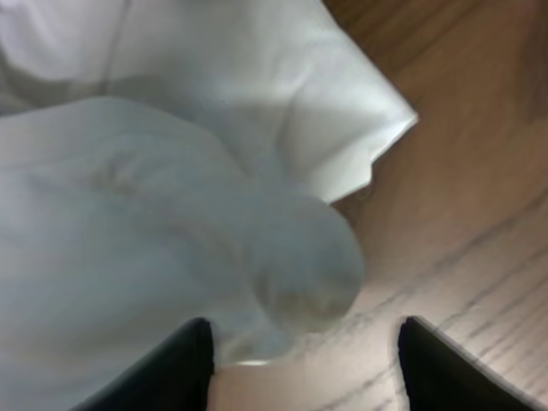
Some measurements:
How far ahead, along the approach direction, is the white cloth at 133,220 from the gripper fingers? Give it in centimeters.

5.7cm

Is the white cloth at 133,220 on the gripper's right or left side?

Left

